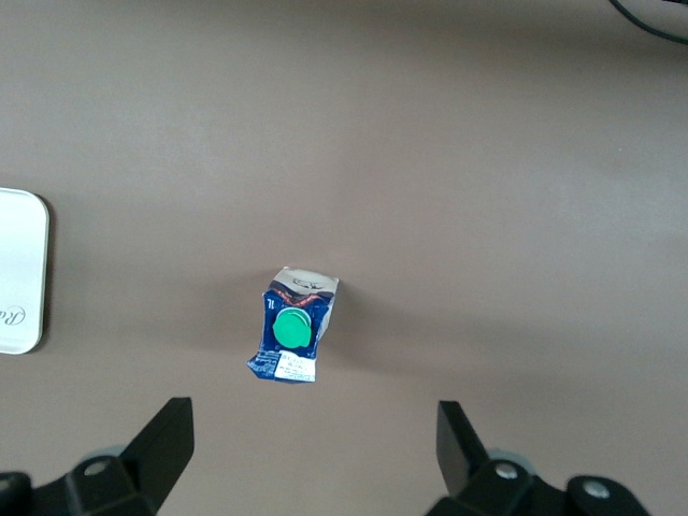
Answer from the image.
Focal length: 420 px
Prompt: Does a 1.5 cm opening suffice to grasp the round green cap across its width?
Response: No.

